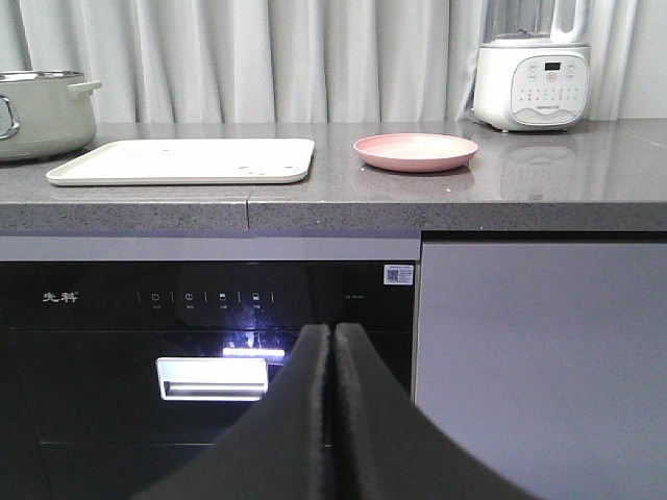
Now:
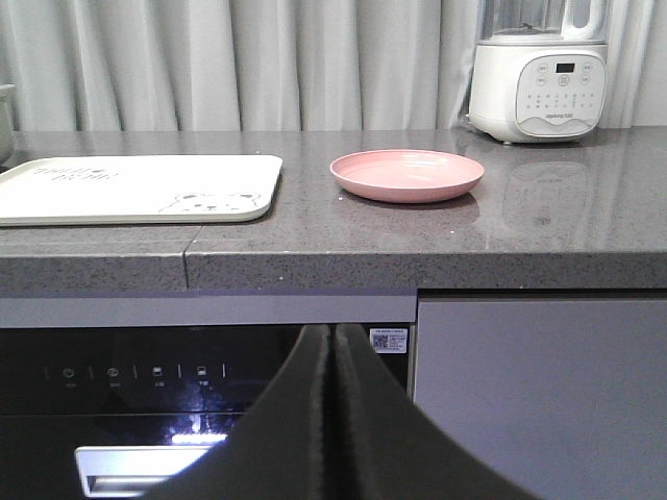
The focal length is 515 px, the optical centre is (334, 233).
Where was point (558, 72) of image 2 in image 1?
[546, 70]
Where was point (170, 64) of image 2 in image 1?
[216, 65]
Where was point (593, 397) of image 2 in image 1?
[559, 321]
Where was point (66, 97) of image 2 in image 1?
[128, 94]
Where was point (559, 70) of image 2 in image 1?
[547, 68]
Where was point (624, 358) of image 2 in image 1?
[583, 289]
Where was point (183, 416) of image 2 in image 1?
[241, 333]
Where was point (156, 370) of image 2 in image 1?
[222, 295]
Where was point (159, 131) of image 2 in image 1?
[206, 123]
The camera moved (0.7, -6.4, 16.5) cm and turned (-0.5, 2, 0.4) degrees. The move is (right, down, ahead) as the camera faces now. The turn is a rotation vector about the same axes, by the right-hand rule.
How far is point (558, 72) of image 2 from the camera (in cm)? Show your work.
In image 1: (546, 70)
Lens distortion: small
With the camera's turn undone = (546, 70) rotated by (0.5, -2, -0.4) degrees = (525, 66)
Parallax in x = 525 - 558 = -33 px
Pixels from centre = 525 - 334 = 191 px
Depth = (focal length · move right - pixels from centre · move ahead) / parallax = (515 · 0.7 - 191 · 16.5) / (-33) = (360.5 - 3151.5) / (-33) = -2791 / (-33) = 84.6 cm
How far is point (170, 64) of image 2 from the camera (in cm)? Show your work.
In image 1: (216, 65)
Lens distortion: small
With the camera's turn undone = (216, 65) rotated by (0.5, -2, -0.4) degrees = (195, 59)
Parallax in x = 195 - 170 = 25 px
Pixels from centre = 195 - 334 = -139 px
Depth = (focal length · move right - pixels from centre · move ahead) / parallax = (515 · 0.7 - (-139) · 16.5) / 25 = (360.5 - (-2293.5)) / 25 = 2654 / 25 = 106.2 cm
